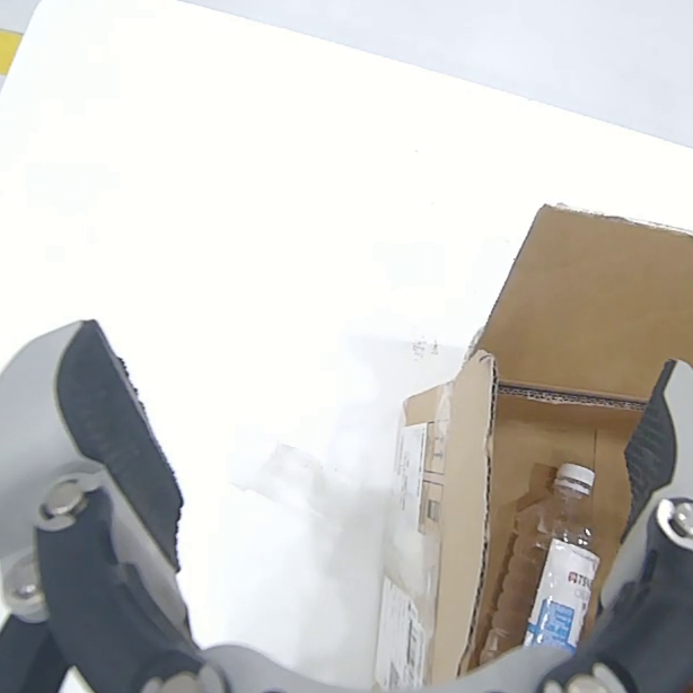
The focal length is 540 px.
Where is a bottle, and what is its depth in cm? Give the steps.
Position in the image: (551, 568)
Edge pixels: (509, 559), (591, 580)
Apparent size = √((591 - 509)² + (580 - 559)²) = 85 px
True size ≈ 6.3 cm
Depth = focal length · true size / apparent size = 540 · 6.3 / 85 = 40.0 cm
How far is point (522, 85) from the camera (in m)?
1.31
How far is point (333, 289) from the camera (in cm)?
47.9
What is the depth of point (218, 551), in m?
0.42
